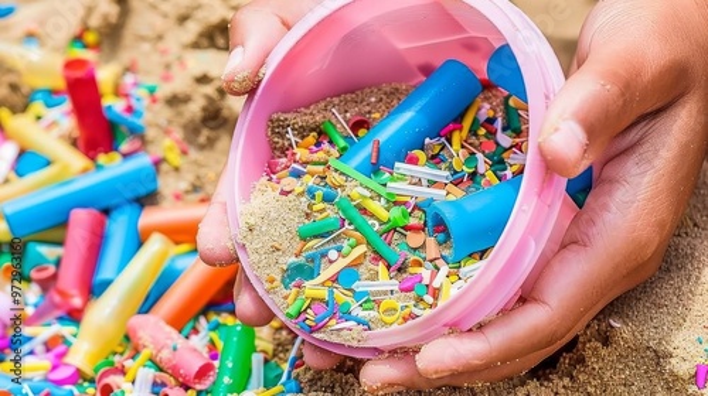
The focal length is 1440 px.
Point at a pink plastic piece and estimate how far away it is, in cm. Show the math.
Position in the image: (74, 268)
Opposite edges: (53, 318), (95, 210)
Span in the image = sqrt((95 - 53)^2 + (318 - 210)^2) = 116 px
Real span ≈ 4.7 cm
Distance from the camera = focal length * real span / span in the image = 1440 * 4.7 / 116 = 58.3 cm
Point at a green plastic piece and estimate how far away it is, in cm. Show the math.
Position in the image: (361, 178)
Opposite edges: (330, 160), (395, 198)
Span in the image = sqrt((395 - 330)^2 + (198 - 160)^2) = 75 px
Real span ≈ 2.6 cm
Distance from the camera = focal length * real span / span in the image = 1440 * 2.6 / 75 = 49.9 cm
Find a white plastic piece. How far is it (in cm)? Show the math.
Position in the image: (415, 191)
Opposite edges: (387, 187), (446, 194)
Span in the image = sqrt((446 - 387)^2 + (194 - 187)^2) = 59 px
Real span ≈ 2.0 cm
Distance from the camera = focal length * real span / span in the image = 1440 * 2.0 / 59 = 48.8 cm
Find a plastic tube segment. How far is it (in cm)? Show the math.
Position in the image: (118, 306)
Opposite edges: (75, 367), (164, 236)
Span in the image = sqrt((164 - 75)^2 + (367 - 236)^2) = 158 px
Real span ≈ 6.2 cm
Distance from the camera = focal length * real span / span in the image = 1440 * 6.2 / 158 = 56.5 cm
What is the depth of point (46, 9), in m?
0.68
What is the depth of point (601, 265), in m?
0.46
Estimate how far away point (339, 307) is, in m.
0.46
